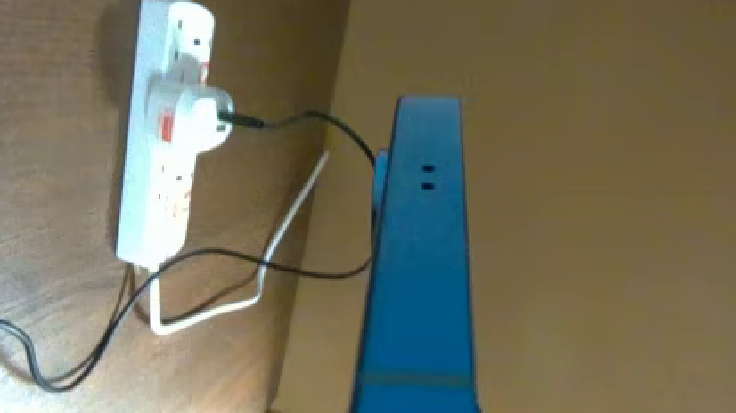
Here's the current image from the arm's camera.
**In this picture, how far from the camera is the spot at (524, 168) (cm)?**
73.8 centimeters.

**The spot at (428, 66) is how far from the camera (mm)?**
That's 763 millimeters.

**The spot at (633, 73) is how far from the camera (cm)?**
About 66.7 centimeters from the camera.

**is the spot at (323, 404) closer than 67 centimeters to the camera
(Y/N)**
N

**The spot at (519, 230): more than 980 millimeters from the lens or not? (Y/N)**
N

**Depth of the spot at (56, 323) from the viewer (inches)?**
It's about 17.0 inches away.

